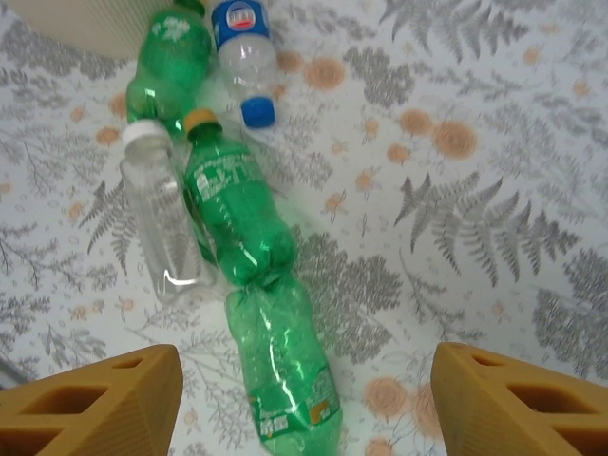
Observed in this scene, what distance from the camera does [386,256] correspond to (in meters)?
0.324

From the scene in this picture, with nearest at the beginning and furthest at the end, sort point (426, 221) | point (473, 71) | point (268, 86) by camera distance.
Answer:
point (426, 221) < point (268, 86) < point (473, 71)

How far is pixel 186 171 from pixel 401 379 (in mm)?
237

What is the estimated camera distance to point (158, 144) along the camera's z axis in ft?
1.028

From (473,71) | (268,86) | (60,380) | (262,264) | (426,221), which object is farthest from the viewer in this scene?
(473,71)

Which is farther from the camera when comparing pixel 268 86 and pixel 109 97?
pixel 109 97

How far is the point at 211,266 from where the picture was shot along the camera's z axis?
0.278 meters

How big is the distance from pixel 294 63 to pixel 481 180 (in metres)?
0.221

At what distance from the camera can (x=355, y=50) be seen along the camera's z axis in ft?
1.290

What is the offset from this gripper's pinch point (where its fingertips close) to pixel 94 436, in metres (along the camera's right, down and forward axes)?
(-0.034, -0.001, -0.035)

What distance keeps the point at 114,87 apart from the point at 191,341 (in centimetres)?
27.7

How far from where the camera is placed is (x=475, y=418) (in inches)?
2.88

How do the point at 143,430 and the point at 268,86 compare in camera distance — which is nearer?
the point at 143,430

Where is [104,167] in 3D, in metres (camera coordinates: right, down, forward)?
(-0.196, -0.058, 0.362)

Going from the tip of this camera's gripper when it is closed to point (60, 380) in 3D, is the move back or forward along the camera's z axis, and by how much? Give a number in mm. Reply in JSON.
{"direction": "back", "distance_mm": 21}

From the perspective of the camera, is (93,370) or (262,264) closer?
(93,370)

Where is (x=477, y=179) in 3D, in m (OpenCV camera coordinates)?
(0.158, -0.044, 0.342)

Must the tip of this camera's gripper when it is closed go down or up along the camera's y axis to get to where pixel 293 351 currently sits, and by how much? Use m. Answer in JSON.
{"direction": "down", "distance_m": 0.049}

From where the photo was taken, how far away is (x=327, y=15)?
1.343 ft

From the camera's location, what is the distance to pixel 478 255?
1.051 ft

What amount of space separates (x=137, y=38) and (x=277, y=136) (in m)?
0.179

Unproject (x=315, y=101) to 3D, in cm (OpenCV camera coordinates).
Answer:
(1.1, -12.7, 37.5)

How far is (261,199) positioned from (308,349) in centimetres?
11.6

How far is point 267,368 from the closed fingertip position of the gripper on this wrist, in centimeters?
16.6

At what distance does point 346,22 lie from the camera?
40.6cm

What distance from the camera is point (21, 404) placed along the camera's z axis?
0.065m

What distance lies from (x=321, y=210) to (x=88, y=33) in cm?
29.4
